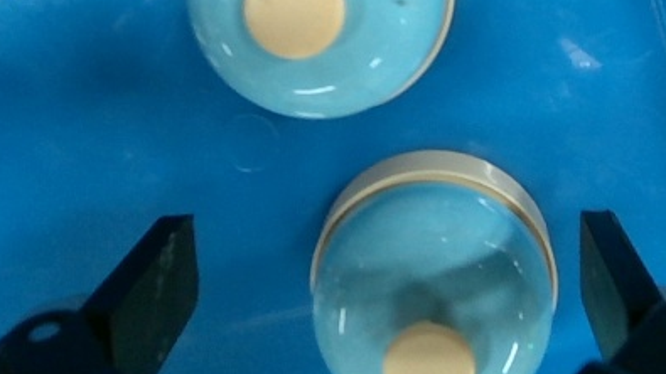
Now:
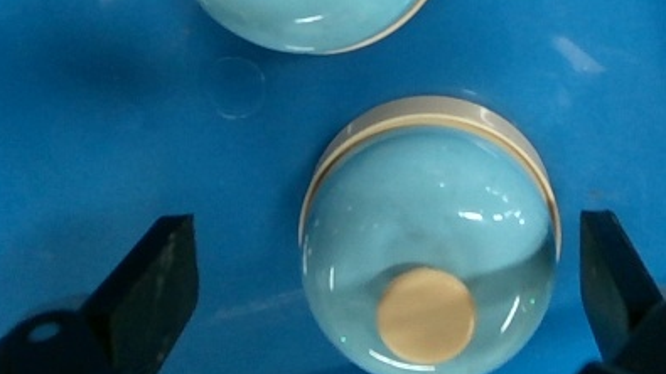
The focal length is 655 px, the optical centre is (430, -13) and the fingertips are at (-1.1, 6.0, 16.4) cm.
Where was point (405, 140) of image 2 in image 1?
[411, 196]
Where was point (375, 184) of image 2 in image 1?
[383, 239]
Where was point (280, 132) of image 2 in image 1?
[293, 180]
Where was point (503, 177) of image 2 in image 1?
[500, 231]
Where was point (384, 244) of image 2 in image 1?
[390, 297]
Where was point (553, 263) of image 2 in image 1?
[549, 310]
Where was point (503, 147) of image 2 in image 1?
[501, 201]
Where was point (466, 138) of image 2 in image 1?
[466, 194]
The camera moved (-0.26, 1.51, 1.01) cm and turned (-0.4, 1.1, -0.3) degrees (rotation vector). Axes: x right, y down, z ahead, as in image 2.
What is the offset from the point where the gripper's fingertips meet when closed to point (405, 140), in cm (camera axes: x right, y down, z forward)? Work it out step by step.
In image 1: (411, 196)
Lens distortion: small
Without the rotation = (411, 196) rotated by (0.4, -1.1, 0.3) degrees = (397, 191)
Disparity in y = 191 − 140 = 51 px
Pixels from centre = 191 − (-13) = 204 px
Depth = (focal length × move down − pixels from centre × move ahead) ÷ disparity = (655 × 1.51 − 204 × 1.01) ÷ 51 = (989.05 − 206.04) ÷ 51 = 783.01 ÷ 51 = 15.4 cm
Right of the camera = (x − centre x) × depth ÷ focal length = (405 − 430) × 15.4 ÷ 655 = -0.6 cm
Down from the camera = (y − centre y) × depth ÷ focal length = (140 − (-13)) × 15.4 ÷ 655 = 3.6 cm
Offset = (right, down, depth) − fingertips = (-0.6, 3.6, 15.4) − (-1.1, 6.0, 16.4) = (0.5, -2.4, -1.0) cm
If I closed now, would that point be between the fingertips? no
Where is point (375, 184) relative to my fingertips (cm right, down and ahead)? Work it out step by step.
In image 1: (383, 239)
Lens distortion: small
Without the rotation = (383, 239) rotated by (0.4, -1.1, 0.3) degrees = (369, 234)
Disparity in y = 234 − 184 = 50 px
Pixels from centre = 234 − (-13) = 247 px
Depth = (focal length × move down − pixels from centre × move ahead) ÷ disparity = (655 × 1.51 − 247 × 1.01) ÷ 50 = (989.05 − 249.47) ÷ 50 = 739.58 ÷ 50 = 14.8 cm
Right of the camera = (x − centre x) × depth ÷ focal length = (375 − 430) × 14.8 ÷ 655 = -1.2 cm
Down from the camera = (y − centre y) × depth ÷ focal length = (184 − (-13)) × 14.8 ÷ 655 = 4.5 cm
Offset = (right, down, depth) − fingertips = (-1.2, 4.5, 14.8) − (-1.1, 6.0, 16.4) = (-0.1, -1.5, -1.6) cm
If I closed now, would that point be between the fingertips? maybe
